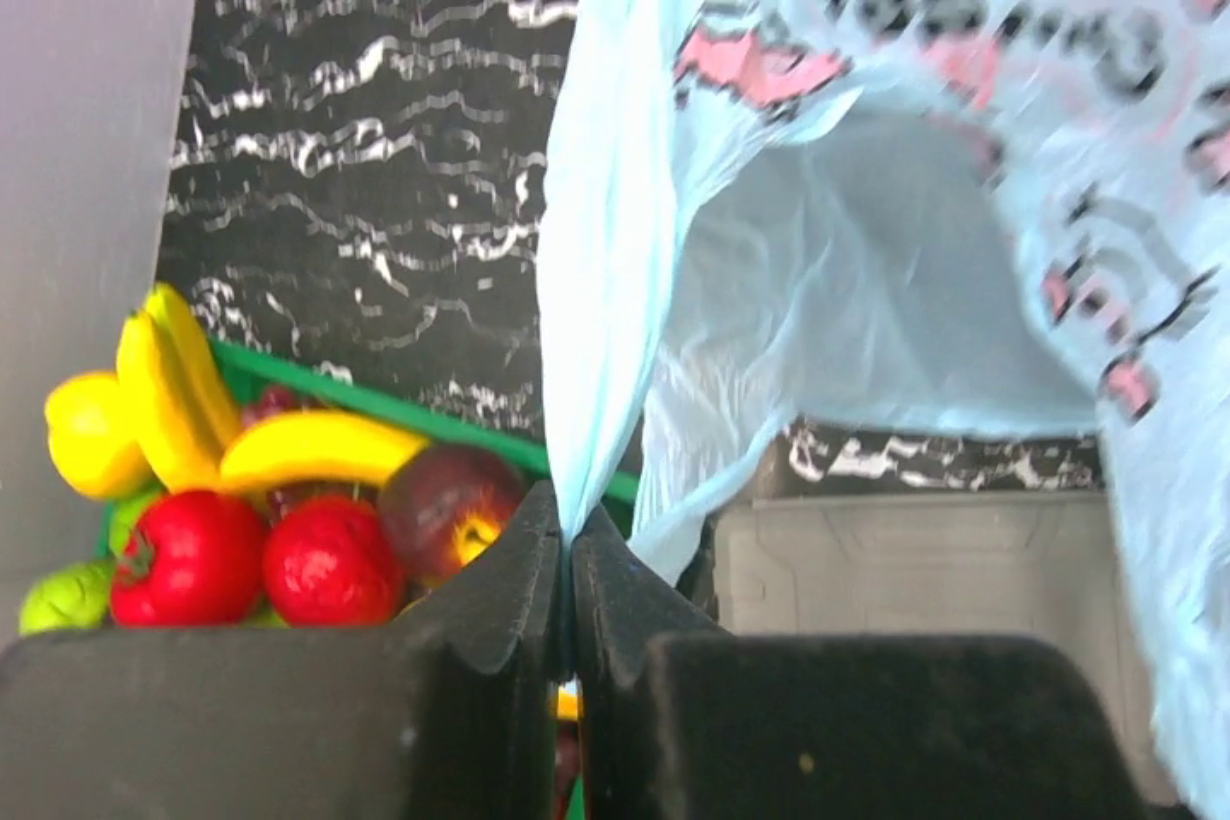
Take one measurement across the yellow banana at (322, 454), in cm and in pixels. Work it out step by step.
Actual span ≈ 3.7 cm
Endpoints: (321, 411), (324, 479)
Span in pixels = √((324 − 321)² + (479 − 411)²) = 68 px
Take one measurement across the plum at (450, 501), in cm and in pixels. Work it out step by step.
Actual span ≈ 6.4 cm
Endpoints: (392, 548), (503, 460)
Span in pixels = √((503 − 392)² + (548 − 460)²) = 142 px
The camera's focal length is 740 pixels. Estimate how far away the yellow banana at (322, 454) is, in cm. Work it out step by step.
Depth = focal length × actual span / span in pixels = 740 × 3.7 / 68 = 40.3 cm
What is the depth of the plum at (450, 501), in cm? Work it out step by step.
Depth = focal length × actual span / span in pixels = 740 × 6.4 / 142 = 33.4 cm
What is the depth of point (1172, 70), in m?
0.23
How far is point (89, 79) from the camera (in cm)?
50.1
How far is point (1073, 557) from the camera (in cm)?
29.8
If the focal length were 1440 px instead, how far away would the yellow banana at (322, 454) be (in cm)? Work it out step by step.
Depth = focal length × actual span / span in pixels = 1440 × 3.7 / 68 = 78.4 cm
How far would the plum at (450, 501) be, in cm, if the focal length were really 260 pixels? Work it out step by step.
Depth = focal length × actual span / span in pixels = 260 × 6.4 / 142 = 11.7 cm
